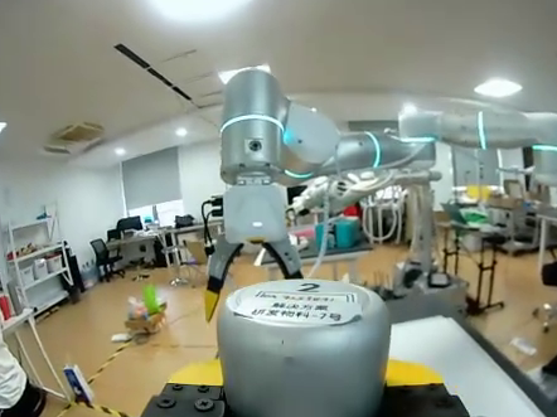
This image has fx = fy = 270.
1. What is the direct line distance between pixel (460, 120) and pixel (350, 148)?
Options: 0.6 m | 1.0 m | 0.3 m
0.3 m
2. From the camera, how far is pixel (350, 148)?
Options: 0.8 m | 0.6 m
0.6 m
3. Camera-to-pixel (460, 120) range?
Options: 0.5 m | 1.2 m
0.5 m
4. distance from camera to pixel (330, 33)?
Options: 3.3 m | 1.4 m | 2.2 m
2.2 m
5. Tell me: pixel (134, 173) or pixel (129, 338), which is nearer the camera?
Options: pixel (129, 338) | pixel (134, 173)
pixel (129, 338)
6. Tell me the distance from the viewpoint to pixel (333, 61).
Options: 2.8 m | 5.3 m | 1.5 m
2.8 m
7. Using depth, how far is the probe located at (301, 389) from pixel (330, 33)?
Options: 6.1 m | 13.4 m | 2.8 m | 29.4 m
2.8 m
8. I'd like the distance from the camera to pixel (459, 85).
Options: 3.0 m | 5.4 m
3.0 m
